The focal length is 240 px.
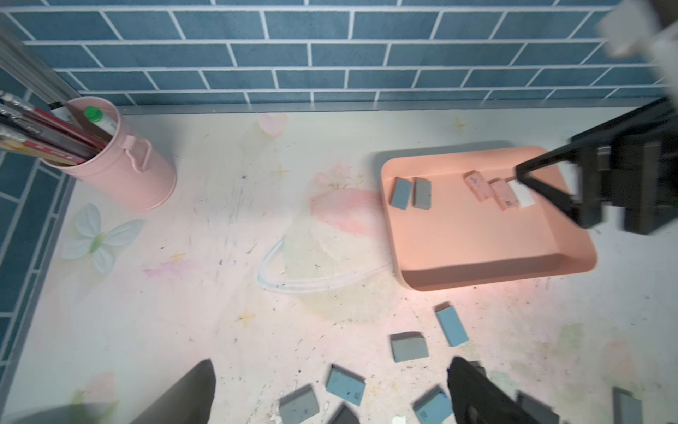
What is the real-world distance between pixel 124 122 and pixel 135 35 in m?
0.170

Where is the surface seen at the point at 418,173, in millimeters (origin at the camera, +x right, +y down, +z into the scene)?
(146, -84, 394)

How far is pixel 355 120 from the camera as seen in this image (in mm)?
431

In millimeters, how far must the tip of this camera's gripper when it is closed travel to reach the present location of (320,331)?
239

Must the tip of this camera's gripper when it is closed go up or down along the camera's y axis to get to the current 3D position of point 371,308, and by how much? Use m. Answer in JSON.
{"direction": "down", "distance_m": 0.055}

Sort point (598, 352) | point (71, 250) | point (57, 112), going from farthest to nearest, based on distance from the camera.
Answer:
point (71, 250), point (598, 352), point (57, 112)

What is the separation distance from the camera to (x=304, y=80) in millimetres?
429

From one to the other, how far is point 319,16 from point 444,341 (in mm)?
461

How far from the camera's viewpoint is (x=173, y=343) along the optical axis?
1.023 feet

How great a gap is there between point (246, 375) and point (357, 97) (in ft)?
1.544

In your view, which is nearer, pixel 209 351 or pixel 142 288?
pixel 209 351

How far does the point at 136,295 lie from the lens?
33.0 centimetres

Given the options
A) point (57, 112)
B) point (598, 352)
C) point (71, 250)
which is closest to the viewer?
point (57, 112)

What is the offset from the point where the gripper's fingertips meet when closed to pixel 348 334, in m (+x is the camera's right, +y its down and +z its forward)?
(0.024, 0.084, 0.225)

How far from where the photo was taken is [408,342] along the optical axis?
31.0 cm

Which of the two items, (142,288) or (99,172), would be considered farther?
(142,288)

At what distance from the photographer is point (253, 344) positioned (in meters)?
0.314

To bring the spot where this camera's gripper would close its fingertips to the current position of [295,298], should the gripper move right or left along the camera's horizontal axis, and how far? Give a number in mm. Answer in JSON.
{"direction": "left", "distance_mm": 50}

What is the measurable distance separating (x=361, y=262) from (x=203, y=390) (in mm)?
282

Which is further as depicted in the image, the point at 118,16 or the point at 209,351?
the point at 118,16

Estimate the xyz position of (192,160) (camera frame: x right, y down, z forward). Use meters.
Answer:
(-0.235, -0.106, 0.401)

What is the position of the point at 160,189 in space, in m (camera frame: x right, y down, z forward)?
(-0.256, -0.054, 0.357)

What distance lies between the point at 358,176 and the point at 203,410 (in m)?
0.354

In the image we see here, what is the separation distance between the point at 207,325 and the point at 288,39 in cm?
41.2

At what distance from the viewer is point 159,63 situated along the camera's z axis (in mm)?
394

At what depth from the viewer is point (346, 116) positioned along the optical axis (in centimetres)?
43.5

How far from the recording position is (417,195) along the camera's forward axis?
37.8 cm
